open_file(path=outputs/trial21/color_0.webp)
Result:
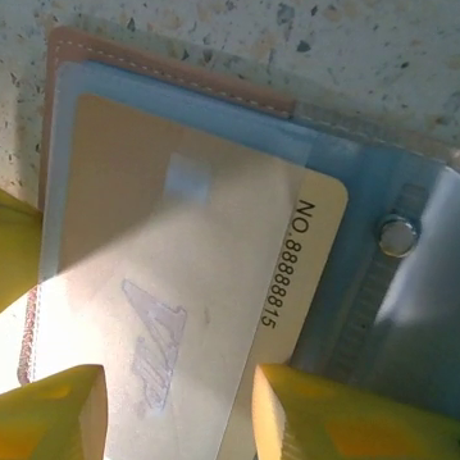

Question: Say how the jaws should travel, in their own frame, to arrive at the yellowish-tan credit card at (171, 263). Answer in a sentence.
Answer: In gripper coordinates, the offset from the fingertips to the yellowish-tan credit card at (171, 263) is 0.2cm left, 1.7cm up and 1.6cm forward.

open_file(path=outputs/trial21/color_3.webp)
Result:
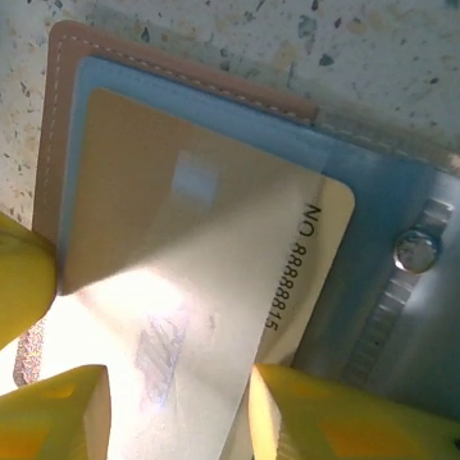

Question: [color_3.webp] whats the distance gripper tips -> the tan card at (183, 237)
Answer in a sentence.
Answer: Measured at the fingertips, my distance to the tan card at (183, 237) is 2.9cm.

